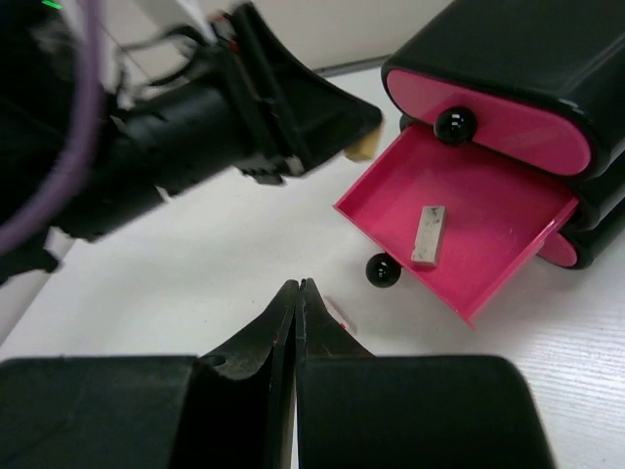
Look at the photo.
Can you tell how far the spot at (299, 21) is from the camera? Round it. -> 67 cm
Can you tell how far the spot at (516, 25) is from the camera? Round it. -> 26 cm
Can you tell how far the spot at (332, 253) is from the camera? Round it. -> 46 cm
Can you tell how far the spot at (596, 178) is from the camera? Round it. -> 23 cm
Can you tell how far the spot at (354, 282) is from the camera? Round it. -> 43 cm
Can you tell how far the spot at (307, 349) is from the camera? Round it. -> 8 cm
